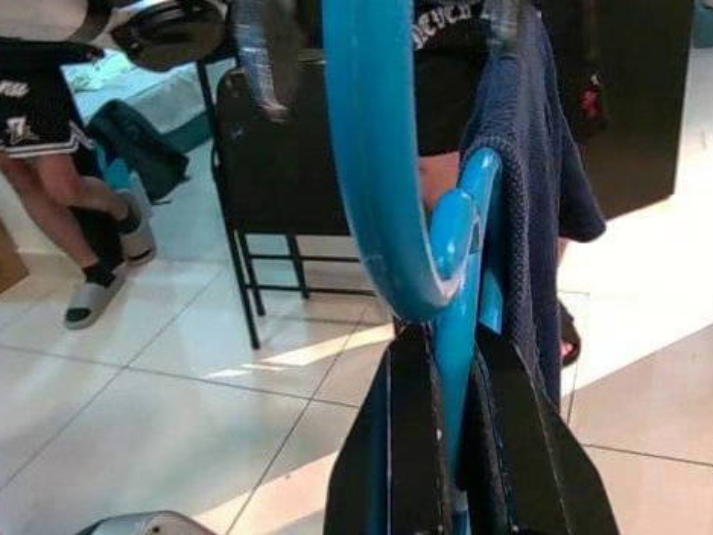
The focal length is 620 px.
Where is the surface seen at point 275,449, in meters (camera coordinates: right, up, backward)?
(-0.163, -0.369, -1.262)

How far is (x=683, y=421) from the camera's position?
40.83 inches

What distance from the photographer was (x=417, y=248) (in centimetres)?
6.3

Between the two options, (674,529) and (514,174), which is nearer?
(514,174)

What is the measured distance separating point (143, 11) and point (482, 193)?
0.892 feet

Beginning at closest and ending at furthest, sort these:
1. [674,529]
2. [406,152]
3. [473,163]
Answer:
[406,152] → [473,163] → [674,529]

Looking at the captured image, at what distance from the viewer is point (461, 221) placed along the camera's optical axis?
0.09 metres

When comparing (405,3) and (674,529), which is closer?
(405,3)

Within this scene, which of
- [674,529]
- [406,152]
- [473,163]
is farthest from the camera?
[674,529]

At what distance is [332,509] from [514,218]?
78mm

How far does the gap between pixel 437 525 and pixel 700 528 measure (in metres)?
1.03

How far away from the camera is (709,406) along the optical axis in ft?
3.43

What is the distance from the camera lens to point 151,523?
0.37m

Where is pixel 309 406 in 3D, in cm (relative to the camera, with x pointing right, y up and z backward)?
(-10.2, -30.2, -135.0)

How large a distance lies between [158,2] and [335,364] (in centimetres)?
119.8

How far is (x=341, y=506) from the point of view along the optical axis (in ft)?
0.23

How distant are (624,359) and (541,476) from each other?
1248 mm

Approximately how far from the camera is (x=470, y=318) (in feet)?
0.29

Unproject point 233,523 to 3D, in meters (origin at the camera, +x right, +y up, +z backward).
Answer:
(-0.221, -0.462, -1.123)

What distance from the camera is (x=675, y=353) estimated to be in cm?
117.4

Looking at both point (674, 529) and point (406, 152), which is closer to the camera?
point (406, 152)

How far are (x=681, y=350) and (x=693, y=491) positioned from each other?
32.9 cm

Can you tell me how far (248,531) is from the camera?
1099 millimetres
